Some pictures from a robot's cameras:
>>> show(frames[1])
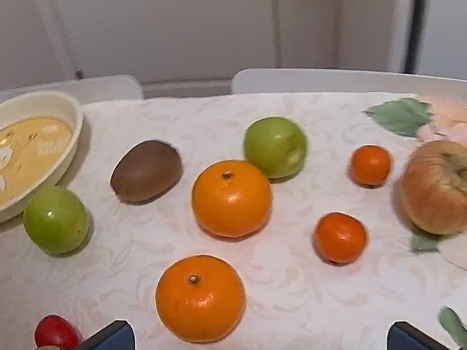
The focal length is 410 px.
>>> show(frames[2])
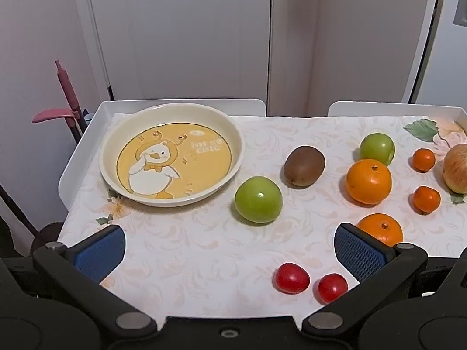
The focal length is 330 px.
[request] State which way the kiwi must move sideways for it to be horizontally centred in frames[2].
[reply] Left.
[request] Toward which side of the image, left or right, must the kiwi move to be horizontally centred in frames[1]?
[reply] Right.
